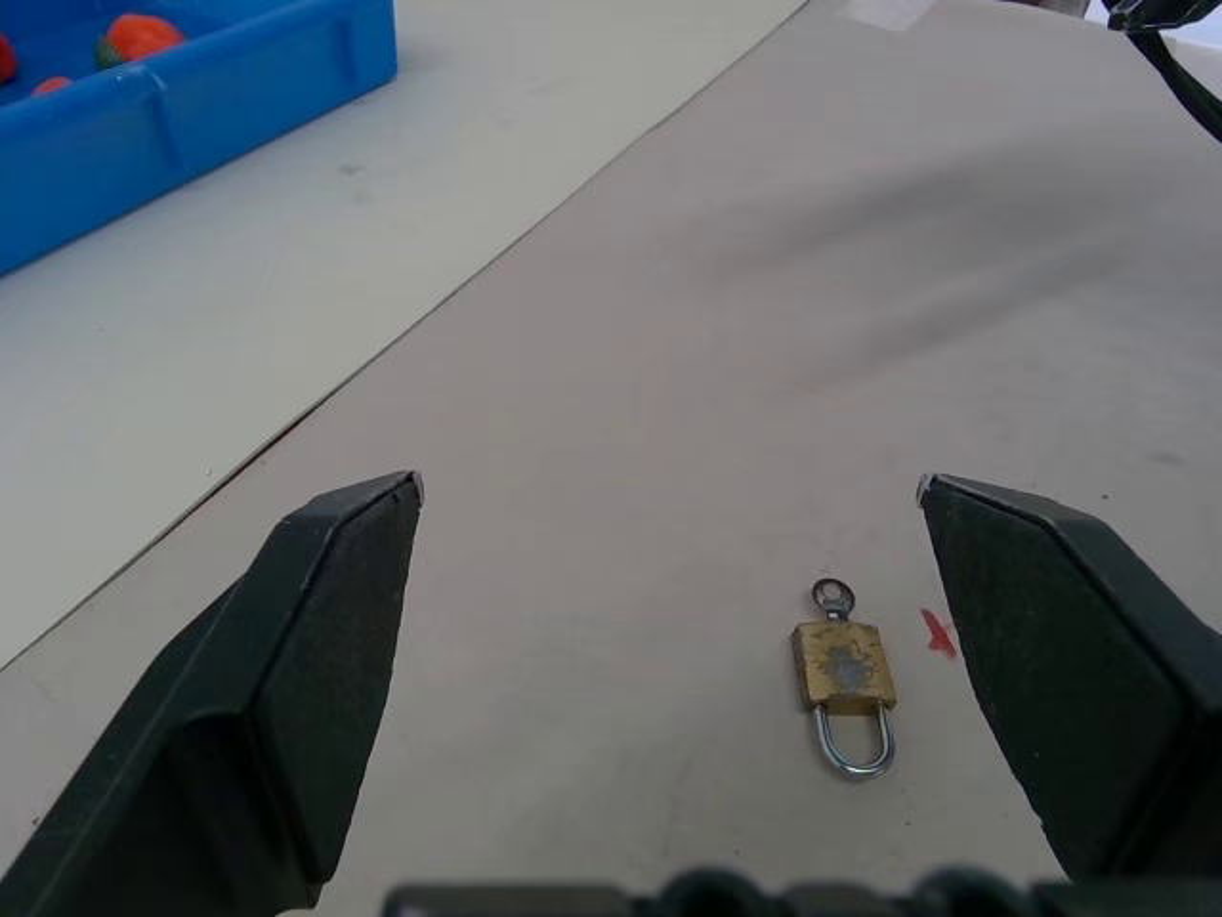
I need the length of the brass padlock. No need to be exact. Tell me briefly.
Looks like 2 inches.
